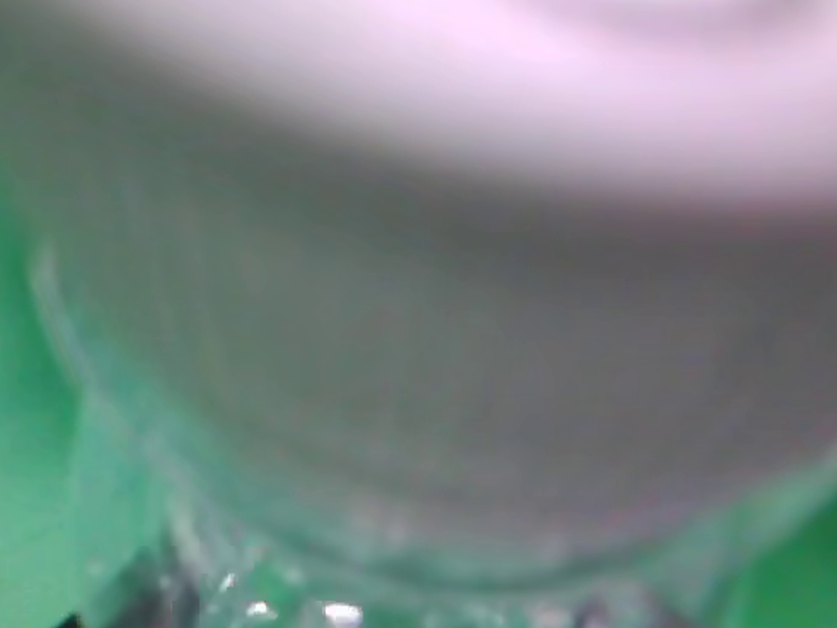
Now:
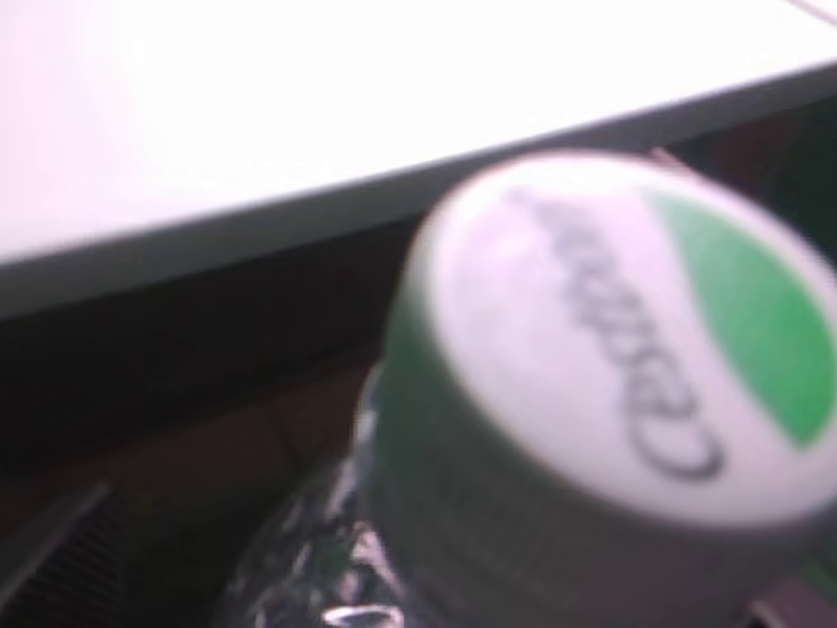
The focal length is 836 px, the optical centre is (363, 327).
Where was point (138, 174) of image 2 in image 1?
out of view
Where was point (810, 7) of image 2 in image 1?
out of view
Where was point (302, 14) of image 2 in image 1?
out of view
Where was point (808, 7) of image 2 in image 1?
out of view
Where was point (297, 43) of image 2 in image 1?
out of view
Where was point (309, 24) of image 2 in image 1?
out of view
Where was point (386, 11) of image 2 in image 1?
out of view
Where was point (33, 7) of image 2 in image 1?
out of view
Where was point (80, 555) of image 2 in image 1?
on the gripper
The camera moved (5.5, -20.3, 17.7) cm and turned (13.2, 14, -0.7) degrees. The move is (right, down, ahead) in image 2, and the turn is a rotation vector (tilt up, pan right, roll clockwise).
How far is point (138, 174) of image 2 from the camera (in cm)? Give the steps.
Match in image 1: out of view, so can't triangulate
Estimated depth ~ 26.6 cm
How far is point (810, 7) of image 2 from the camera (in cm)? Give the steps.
Match in image 1: out of view, so can't triangulate
Estimated depth ~ 44.0 cm
